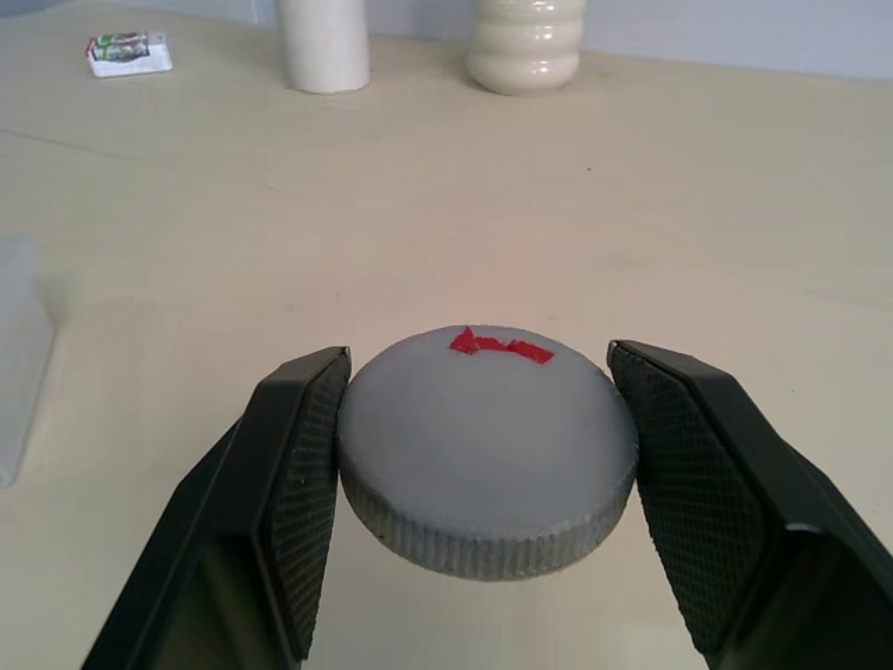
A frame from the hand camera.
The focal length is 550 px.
the lid seen at (486, 450) breadth (mm):
45
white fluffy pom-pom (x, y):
Not in this picture.
